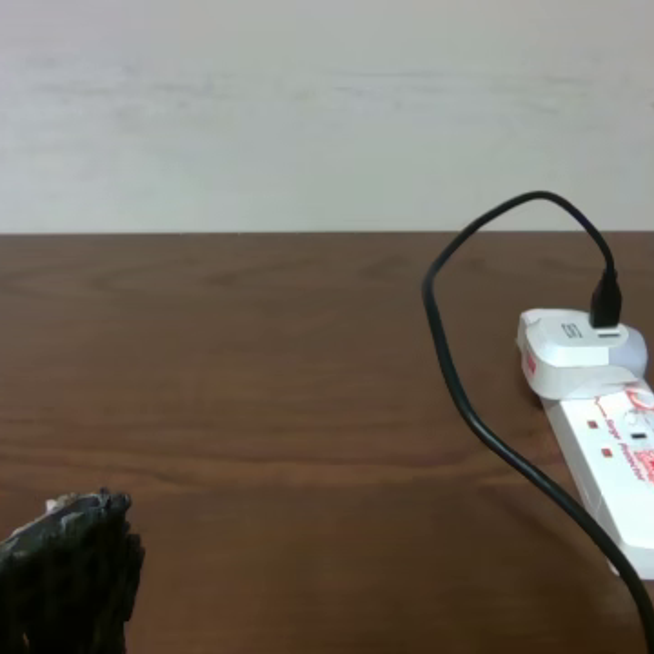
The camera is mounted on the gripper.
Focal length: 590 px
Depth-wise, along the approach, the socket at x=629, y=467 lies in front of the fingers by 172 millimeters.
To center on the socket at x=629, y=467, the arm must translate right.
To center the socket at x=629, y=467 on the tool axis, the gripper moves 113 millimeters right and 121 millimeters down.
